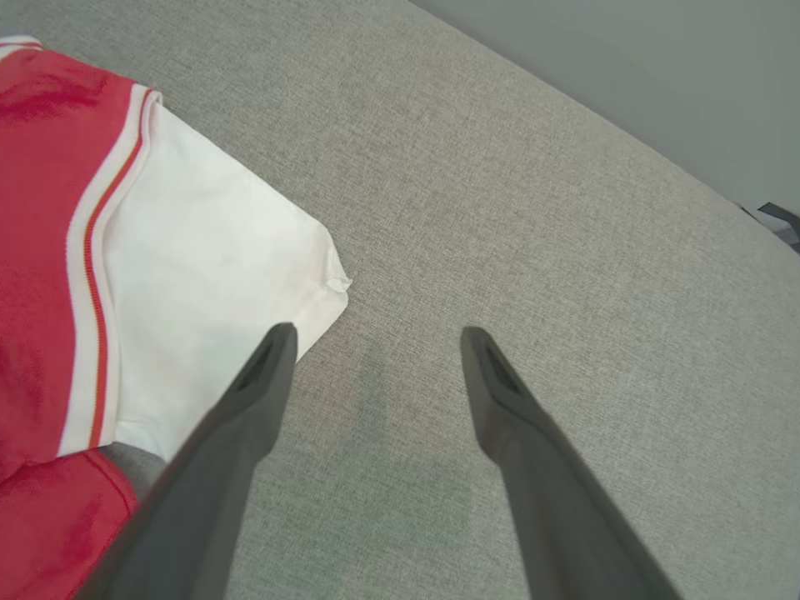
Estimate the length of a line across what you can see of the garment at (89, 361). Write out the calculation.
Real size ≈ 19.6 cm
Edges: (89, 67), (89, 527)
Size in pixels = 527 - 67 = 460 px
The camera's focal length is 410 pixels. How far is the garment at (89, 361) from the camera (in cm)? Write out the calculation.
Distance from the camera = focal length * real size / size in pixels = 410 * 19.6 / 460 = 17.5 cm
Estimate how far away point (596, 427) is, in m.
0.214
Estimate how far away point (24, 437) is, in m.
0.152
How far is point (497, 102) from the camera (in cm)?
24.1
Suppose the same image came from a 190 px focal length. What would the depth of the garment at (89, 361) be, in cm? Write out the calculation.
Distance from the camera = focal length * real size / size in pixels = 190 * 19.6 / 460 = 8.1 cm
